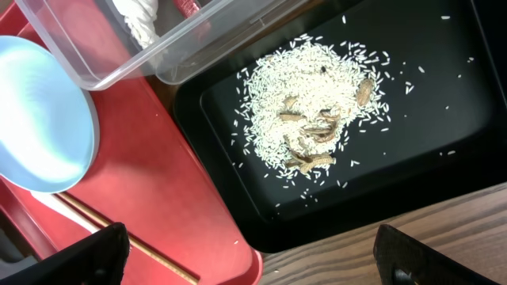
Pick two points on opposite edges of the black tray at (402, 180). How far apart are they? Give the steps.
Physical size ≈ 26.3 cm
Edge pixels: (200, 158), (494, 66)
Apparent size = √((494 - 200)² + (158 - 66)²) = 308 px
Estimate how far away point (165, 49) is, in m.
0.17
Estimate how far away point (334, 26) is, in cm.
22.5
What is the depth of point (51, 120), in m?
0.31
